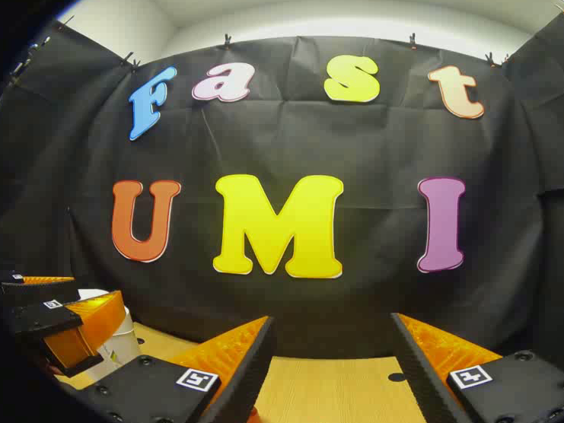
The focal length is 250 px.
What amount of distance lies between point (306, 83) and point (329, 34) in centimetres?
39.0

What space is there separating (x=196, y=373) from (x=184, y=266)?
26.66 inches

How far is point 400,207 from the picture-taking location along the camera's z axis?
59.5 centimetres

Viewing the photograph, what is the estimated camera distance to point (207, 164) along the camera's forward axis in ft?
2.372

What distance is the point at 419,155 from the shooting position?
62.6 centimetres

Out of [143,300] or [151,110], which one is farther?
[151,110]

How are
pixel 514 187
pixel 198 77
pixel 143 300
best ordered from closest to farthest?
pixel 514 187, pixel 143 300, pixel 198 77

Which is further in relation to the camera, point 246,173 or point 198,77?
point 198,77

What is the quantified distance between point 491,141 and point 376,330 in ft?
2.690

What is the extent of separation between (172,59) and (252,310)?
1.247 m

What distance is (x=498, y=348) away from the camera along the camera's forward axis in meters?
0.475

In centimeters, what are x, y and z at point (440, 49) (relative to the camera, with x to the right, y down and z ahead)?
(66.2, -86.5, 69.2)

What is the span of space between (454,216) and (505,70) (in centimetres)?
98.8

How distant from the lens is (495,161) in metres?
0.559

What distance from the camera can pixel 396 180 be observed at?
24.35 inches

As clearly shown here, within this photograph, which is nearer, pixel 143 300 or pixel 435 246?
pixel 435 246

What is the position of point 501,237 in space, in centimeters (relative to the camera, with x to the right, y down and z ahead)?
(66.9, 9.7, 52.4)

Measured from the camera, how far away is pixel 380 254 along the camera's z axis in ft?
1.940

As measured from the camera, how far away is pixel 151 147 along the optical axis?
2.569 feet

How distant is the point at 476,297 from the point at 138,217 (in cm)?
114.9

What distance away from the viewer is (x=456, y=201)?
0.561 meters

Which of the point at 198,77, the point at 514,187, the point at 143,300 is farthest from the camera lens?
the point at 198,77

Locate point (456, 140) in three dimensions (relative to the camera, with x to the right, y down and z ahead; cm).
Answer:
(55.2, -27.0, 60.9)
